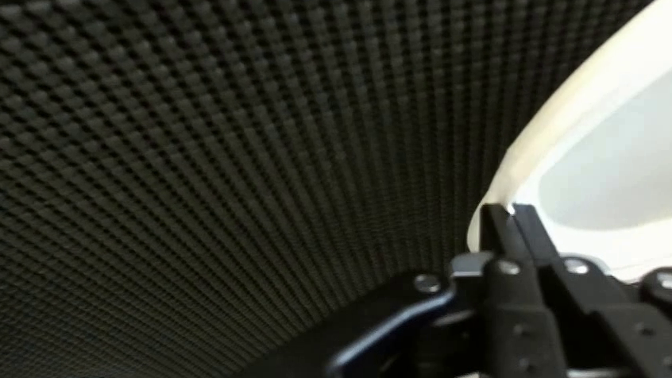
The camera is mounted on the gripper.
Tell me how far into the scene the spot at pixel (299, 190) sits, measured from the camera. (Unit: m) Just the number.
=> 0.188
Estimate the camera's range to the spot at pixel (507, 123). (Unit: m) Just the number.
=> 0.174
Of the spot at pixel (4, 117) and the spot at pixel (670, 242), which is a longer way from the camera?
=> spot at pixel (670, 242)
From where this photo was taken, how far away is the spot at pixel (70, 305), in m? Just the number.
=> 0.234
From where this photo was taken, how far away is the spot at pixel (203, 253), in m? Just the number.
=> 0.216
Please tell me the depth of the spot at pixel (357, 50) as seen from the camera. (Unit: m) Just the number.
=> 0.137
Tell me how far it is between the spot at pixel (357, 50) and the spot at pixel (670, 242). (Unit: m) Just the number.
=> 0.179
